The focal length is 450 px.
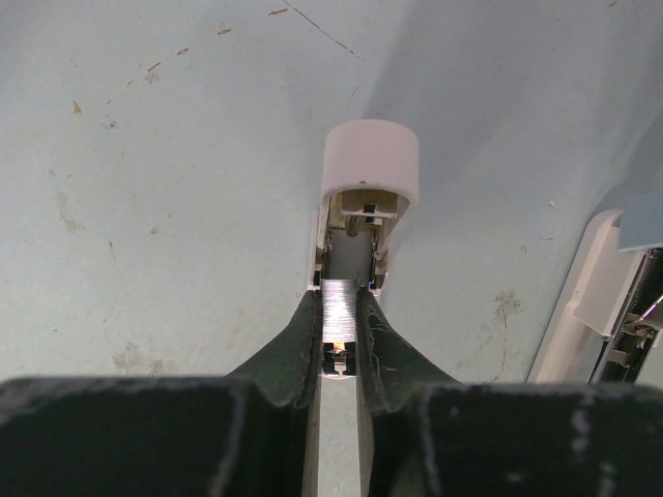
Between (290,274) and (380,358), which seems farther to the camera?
(290,274)

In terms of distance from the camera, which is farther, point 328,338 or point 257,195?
point 257,195

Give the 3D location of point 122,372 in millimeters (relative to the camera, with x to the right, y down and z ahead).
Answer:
(-83, 49, 179)

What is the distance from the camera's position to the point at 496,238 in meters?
0.169

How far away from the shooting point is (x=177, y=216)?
0.164 meters

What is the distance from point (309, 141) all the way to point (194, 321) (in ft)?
0.268

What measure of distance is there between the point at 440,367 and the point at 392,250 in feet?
0.178

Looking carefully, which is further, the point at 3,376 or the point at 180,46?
the point at 3,376

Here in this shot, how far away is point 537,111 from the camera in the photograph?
0.518 feet

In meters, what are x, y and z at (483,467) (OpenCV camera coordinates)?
(0.011, 0.015, 0.030)

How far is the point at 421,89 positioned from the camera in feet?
0.511

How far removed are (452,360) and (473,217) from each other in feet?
0.195

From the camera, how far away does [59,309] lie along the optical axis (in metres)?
0.172

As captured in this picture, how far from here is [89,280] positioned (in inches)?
6.67

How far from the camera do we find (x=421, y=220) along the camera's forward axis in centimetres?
16.6

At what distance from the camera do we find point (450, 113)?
0.158 meters

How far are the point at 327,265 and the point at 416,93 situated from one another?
6.8 centimetres

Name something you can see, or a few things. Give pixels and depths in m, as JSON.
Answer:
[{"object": "ribbed metal strip", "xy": [342, 322], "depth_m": 0.142}, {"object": "white-capped stapler", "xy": [369, 159], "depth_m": 0.100}]
